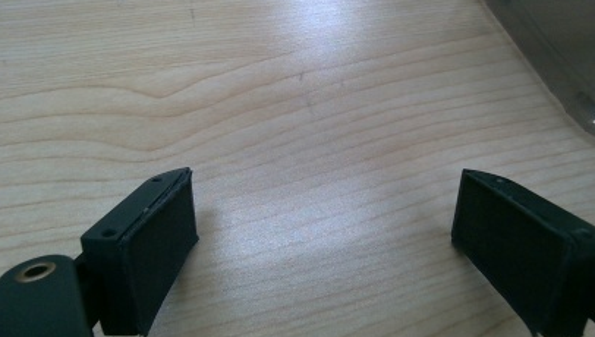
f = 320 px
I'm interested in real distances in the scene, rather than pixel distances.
I want to know how far pixel (397, 19) is from pixel (548, 147).
Answer: 84 millimetres
What depth does the camera see pixel (544, 145) at?
Answer: 118 millimetres
So how far away from us is pixel (578, 8) in this picture?
Answer: 151 millimetres
Between pixel (75, 110) and pixel (397, 19), which is at greater depth?
Answer: pixel (397, 19)
Is pixel (378, 287) nearer the camera than pixel (548, 147), or is it the reverse?
Answer: pixel (378, 287)
If I'm looking through this camera, how far away is pixel (260, 302)?
Answer: 92 millimetres
